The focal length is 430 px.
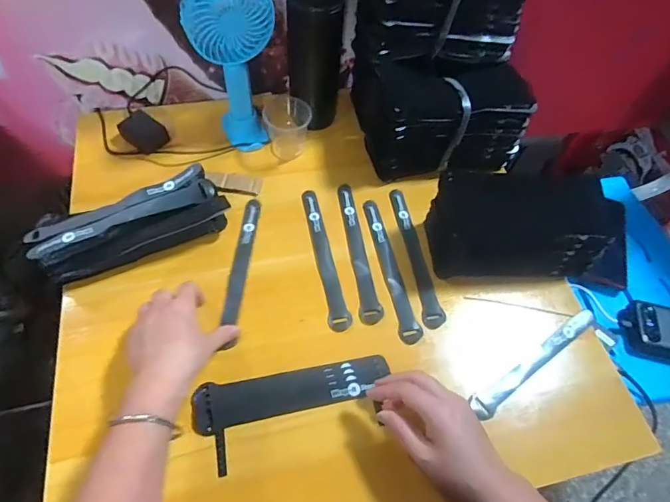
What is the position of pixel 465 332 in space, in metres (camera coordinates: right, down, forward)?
(0.154, 0.096, 0.507)

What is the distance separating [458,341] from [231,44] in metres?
0.451

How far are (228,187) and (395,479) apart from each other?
0.402 m

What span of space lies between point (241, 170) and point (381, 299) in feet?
0.888

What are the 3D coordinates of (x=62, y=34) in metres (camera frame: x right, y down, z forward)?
(-0.372, -0.296, 0.586)

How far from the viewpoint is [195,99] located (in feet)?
2.271

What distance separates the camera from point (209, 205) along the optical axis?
1.649ft

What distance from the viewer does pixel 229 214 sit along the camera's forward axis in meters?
0.553

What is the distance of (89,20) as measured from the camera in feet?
1.896

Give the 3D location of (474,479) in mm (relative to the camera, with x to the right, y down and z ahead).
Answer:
(119, 194, 364)

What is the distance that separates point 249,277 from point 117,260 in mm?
151

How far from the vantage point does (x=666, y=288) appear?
73.4cm

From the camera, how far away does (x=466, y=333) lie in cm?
50.6

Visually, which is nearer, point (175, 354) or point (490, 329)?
point (175, 354)

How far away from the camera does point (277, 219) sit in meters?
0.563

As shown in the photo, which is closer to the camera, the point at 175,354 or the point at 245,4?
the point at 175,354

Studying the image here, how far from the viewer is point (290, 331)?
48.5 centimetres

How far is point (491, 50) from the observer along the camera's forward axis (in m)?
0.607

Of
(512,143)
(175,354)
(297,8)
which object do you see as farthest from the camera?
(512,143)

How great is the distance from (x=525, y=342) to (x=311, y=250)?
11.14 inches

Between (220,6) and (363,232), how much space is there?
0.314 metres

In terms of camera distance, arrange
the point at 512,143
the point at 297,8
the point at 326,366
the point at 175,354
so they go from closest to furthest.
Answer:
1. the point at 175,354
2. the point at 326,366
3. the point at 297,8
4. the point at 512,143

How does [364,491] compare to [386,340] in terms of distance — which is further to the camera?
[386,340]
